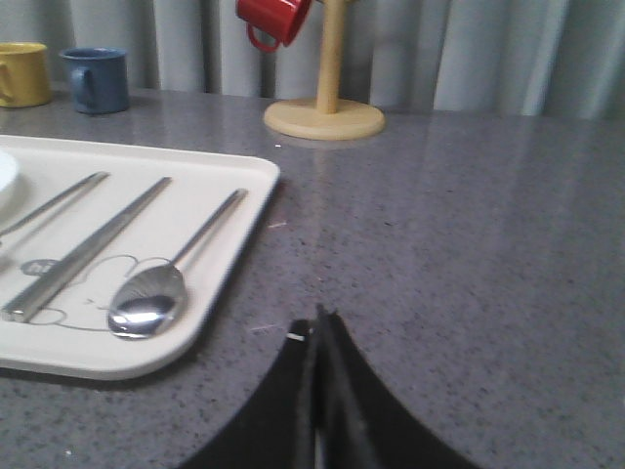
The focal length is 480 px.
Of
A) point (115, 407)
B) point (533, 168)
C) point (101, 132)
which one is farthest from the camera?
point (101, 132)

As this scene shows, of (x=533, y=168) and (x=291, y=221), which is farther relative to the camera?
(x=533, y=168)

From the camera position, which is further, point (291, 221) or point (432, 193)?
point (432, 193)

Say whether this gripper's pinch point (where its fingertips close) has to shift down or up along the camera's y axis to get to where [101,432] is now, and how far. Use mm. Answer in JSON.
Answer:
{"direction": "down", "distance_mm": 52}

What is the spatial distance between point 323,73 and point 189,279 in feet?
1.20

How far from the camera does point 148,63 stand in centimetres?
71.5

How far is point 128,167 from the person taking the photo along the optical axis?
43.2 cm

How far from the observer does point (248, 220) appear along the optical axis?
0.35m

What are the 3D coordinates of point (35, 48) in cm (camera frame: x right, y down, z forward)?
(-34.5, -22.0, 61.1)

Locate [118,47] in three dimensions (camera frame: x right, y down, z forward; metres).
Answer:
(-0.277, -0.255, 0.703)

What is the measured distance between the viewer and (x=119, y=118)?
0.57 metres

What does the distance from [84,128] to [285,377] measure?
0.53 metres

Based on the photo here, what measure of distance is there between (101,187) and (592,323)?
0.36m

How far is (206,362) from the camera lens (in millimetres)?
231

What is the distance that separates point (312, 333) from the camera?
10.4cm

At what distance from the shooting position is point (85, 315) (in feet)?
0.84

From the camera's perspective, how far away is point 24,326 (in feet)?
0.81

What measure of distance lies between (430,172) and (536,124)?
252 millimetres

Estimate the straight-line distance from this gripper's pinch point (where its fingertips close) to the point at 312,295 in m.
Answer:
0.16

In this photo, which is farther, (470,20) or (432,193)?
(470,20)

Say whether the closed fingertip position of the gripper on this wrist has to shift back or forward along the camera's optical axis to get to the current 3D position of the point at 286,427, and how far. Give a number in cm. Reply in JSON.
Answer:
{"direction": "back", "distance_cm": 4.6}

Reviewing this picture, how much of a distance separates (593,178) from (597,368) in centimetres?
28.3

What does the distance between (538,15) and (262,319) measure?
1.869 ft

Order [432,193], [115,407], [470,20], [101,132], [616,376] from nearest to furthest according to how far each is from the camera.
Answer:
[115,407], [616,376], [432,193], [101,132], [470,20]

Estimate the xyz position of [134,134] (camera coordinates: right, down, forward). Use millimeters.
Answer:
(-190, -96, 524)

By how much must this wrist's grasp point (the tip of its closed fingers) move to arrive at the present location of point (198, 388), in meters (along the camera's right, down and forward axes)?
(-0.053, 0.042, 0.100)

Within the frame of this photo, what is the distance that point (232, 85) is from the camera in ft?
2.30
